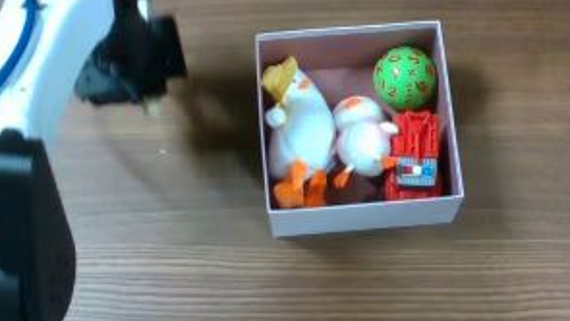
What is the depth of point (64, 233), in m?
0.535
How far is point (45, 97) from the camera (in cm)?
53.9
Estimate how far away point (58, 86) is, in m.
0.562
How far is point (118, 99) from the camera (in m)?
0.809
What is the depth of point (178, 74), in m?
0.798
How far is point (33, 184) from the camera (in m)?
0.479
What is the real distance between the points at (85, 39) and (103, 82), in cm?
19.5
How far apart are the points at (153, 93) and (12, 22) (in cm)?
25.4
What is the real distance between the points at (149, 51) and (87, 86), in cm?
6.9
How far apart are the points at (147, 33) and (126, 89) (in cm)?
6.1
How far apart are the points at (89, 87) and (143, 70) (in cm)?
5.3
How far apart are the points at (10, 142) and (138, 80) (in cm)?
31.4
